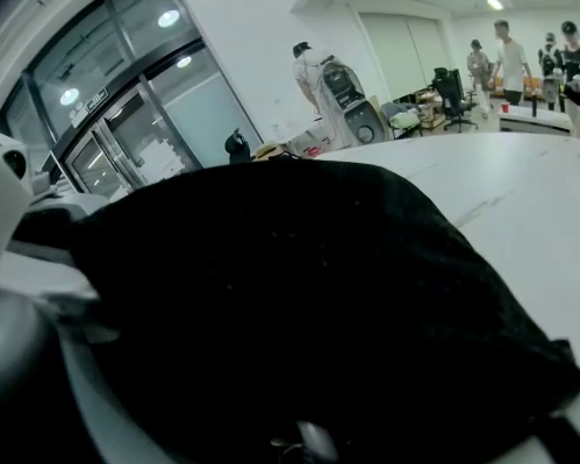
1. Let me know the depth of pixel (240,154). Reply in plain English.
The camera is separated from pixel (240,154) by 144 centimeters.
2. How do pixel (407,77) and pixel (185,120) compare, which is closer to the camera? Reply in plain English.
Of the two, pixel (407,77) and pixel (185,120), the one nearest the camera is pixel (185,120).
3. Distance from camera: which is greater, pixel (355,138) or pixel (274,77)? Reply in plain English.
Of pixel (355,138) and pixel (274,77), the one farther from the camera is pixel (274,77).
